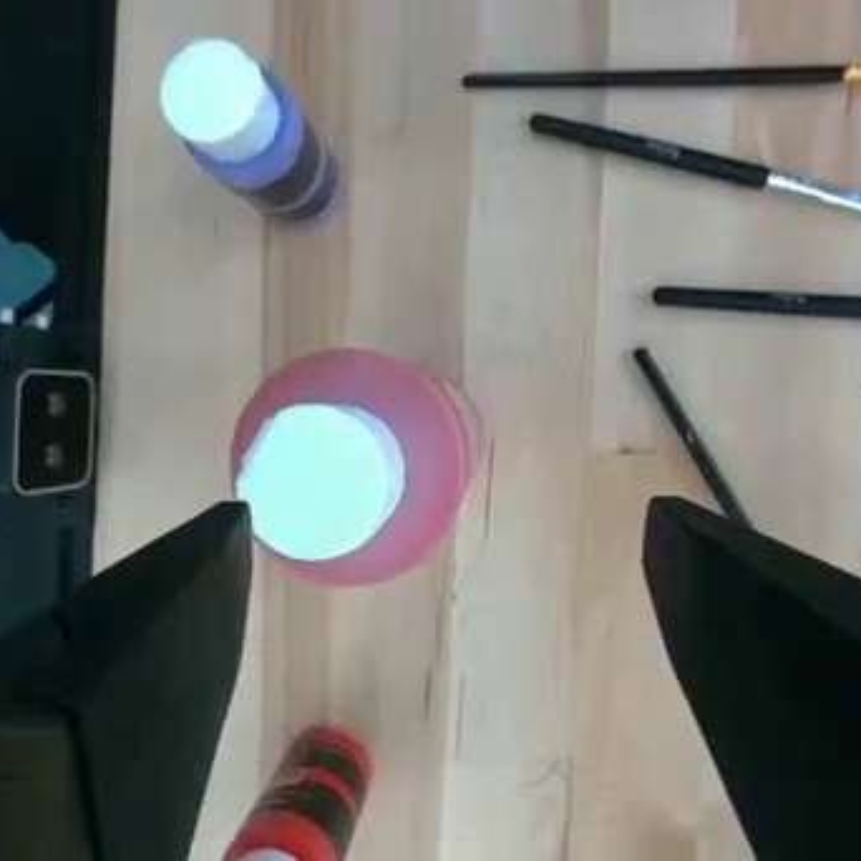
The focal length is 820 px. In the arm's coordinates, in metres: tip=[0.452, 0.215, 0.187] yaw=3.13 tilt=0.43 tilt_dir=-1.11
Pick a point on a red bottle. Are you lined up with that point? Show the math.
Red bottle: at (290, 801)
Going straight down, the gripper lands at: (530, 470)
Error right in the image ≈ -0.074 m
Error up in the image ≈ -0.104 m
Image right, in the arm's axes = (cos(yaw), sin(yaw)) = (cos(3.13), sin(3.13)) = (-1.000, 0.012)
Image up, in the arm's axes = (-sin(yaw), cos(yaw)) = (-0.012, -1.000)
Move = error right * image right + error up * image up = -0.074 * (-1.000, 0.012) + (-0.104) * (-0.012, -1.000) = (0.075, 0.103) m
Goal = tip + move = (0.452, 0.215) + (0.075, 0.103) = (0.527, 0.318) m
Length of the move = sqrt(0.075^2 + 0.103^2) = 0.127 m
Lined up (within 0.02 m)? 0.127 >= 0.02, so no
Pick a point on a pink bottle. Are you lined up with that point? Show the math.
Pink bottle: at (341, 469)
Going straight down, the gripper lands at: (530, 470)
Error right in the image ≈ -0.025 m
Error up in the image ≈ 0.009 m
Image right, in the arm's axes = (cos(yaw), sin(yaw)) = (cos(3.13), sin(3.13)) = (-1.000, 0.012)
Image up, in the arm's axes = (-sin(yaw), cos(yaw)) = (-0.012, -1.000)
Move = error right * image right + error up * image up = -0.025 * (-1.000, 0.012) + 0.009 * (-0.012, -1.000) = (0.025, -0.009) m
Goal = tip + move = (0.452, 0.215) + (0.025, -0.009) = (0.477, 0.206) m
Length of the move = sqrt(0.025^2 + (-0.009)^2) = 0.027 m
Lined up (within 0.02 m)? 0.027 >= 0.02, so no
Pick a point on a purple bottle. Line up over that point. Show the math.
Purple bottle: at (247, 122)
Going straight down, the gripper lands at: (530, 470)
Error right in the image ≈ -0.067 m
Error up in the image ≈ 0.094 m
Image right, in the arm's axes = (cos(yaw), sin(yaw)) = (cos(3.13), sin(3.13)) = (-1.000, 0.012)
Image up, in the arm's axes = (-sin(yaw), cos(yaw)) = (-0.012, -1.000)
Move = error right * image right + error up * image up = -0.067 * (-1.000, 0.012) + 0.094 * (-0.012, -1.000) = (0.066, -0.095) m
Goal = tip + move = (0.452, 0.215) + (0.066, -0.095) = (0.518, 0.120) m
Length of the move = sqrt(0.066^2 + (-0.095)^2) = 0.116 m
Lined up before the move (within 0.02 m)? 0.116 >= 0.02, so no
